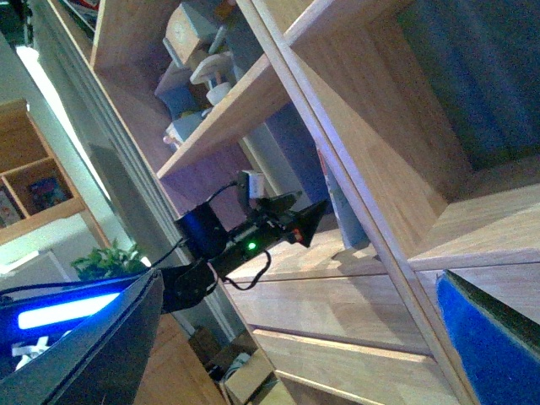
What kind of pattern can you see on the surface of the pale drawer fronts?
Wood grain
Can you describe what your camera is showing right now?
A tilted view of a room shows a black robot arm with green lights in front of wooden shelves and drawers, with a green plant on the left and blue gripper fingers at the edges.
Hey, which is nearer the camera, the point at [321, 30] or the point at [418, 364]?
In this photo, of the point at [321, 30] and the point at [418, 364], the one closer to the camera is the point at [321, 30].
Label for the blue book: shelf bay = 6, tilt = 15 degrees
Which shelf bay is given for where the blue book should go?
Shelf bay 6
Farther one, the point at [185, 60] or the point at [320, 38]?
Between the point at [185, 60] and the point at [320, 38], the object deeper in the scene is the point at [185, 60].
Does the point at [430, 327] appear deeper in the image than the point at [341, 215]?
no
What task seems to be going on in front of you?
A black robot arm seems to be reaching its gripper toward something on a shelf.
which one is more distant the shelf @ [380, 110] or the point at [458, 179]
In terms of distance to the camera, between the shelf @ [380, 110] and the point at [458, 179] the larger belongs to the point at [458, 179].
